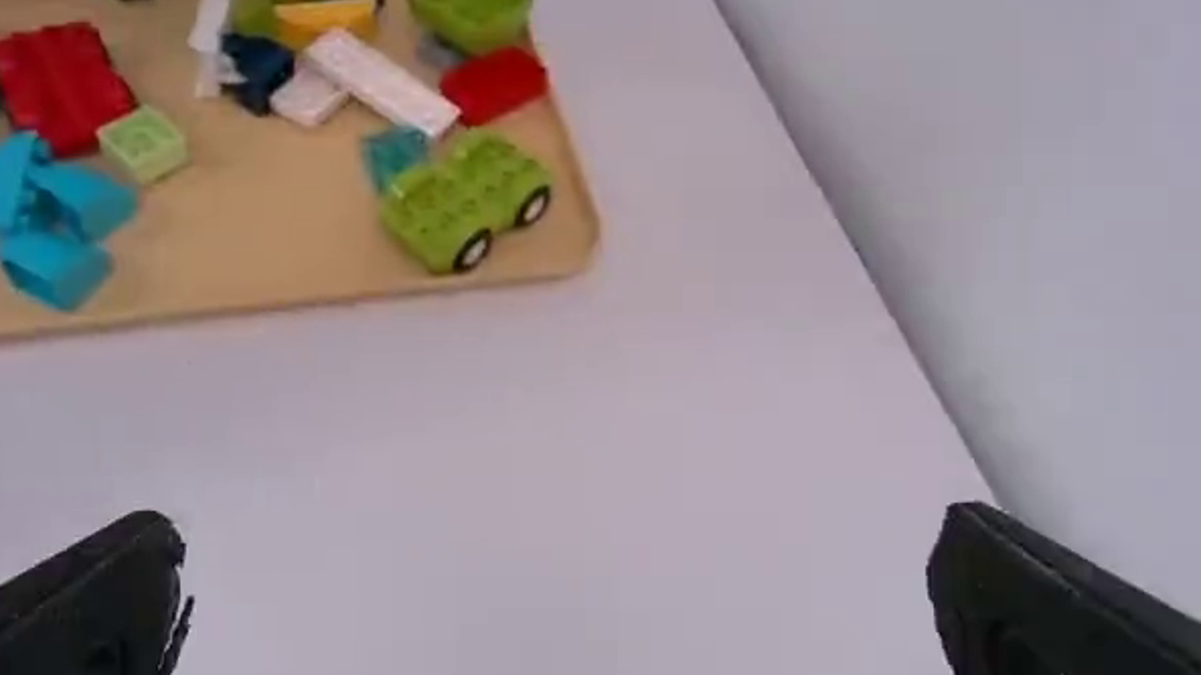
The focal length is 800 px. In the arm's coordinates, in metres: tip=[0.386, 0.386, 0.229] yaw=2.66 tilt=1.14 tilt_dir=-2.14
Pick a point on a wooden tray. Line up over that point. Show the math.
Wooden tray: pixel (266, 221)
Where the gripper would land: below the picture
Offset right in the picture ≈ -0.116 m
Offset up in the picture ≈ 0.260 m
Picture right, in the arm's axes = (cos(yaw), sin(yaw)) = (cos(2.66), sin(2.66)) = (-0.886, 0.463)
Picture up, in the arm's axes = (-sin(yaw), cos(yaw)) = (-0.463, -0.886)
Move = offset right × picture right + offset up × picture up = -0.116 × (-0.886, 0.463) + 0.260 × (-0.463, -0.886) = (-0.018, -0.284) m
Goal = tip + move = (0.386, 0.386) + (-0.018, -0.284) = (0.368, 0.102) m
Distance to move = √((-0.018)² + (-0.284)²) = 0.285 m
Lined up to begin with (within 0.02 m)? 0.285 ≥ 0.02, so no
